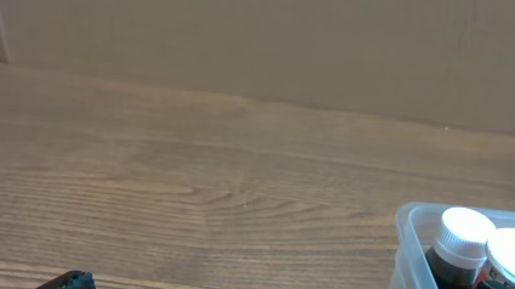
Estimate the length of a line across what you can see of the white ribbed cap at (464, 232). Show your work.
Physical span ~ 3.4 cm
Edge pixels: (454, 265), (472, 210)
Apparent span = sqrt((472 - 454)**2 + (265 - 210)**2) = 58 px
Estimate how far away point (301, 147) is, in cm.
50.3
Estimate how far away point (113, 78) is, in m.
0.610
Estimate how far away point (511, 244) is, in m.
0.167
